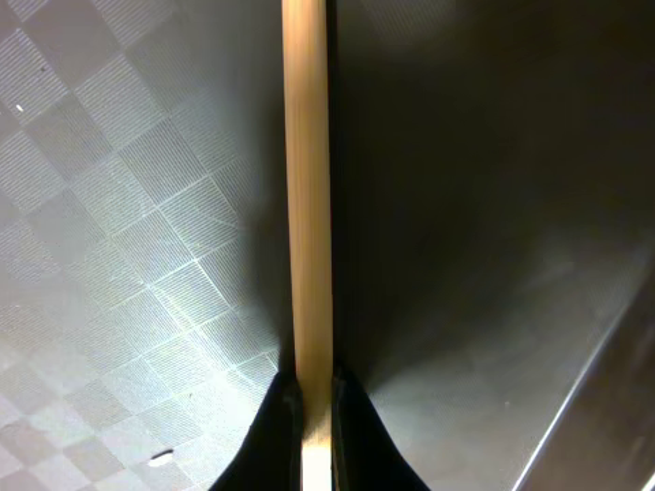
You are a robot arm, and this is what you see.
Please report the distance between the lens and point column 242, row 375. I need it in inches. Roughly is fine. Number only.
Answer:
4
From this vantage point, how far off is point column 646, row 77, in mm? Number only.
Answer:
71
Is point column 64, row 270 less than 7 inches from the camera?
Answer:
Yes.
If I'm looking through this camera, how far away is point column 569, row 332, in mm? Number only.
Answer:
88
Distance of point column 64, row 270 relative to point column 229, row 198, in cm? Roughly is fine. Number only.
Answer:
4
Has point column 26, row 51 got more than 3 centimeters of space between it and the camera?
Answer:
Yes.
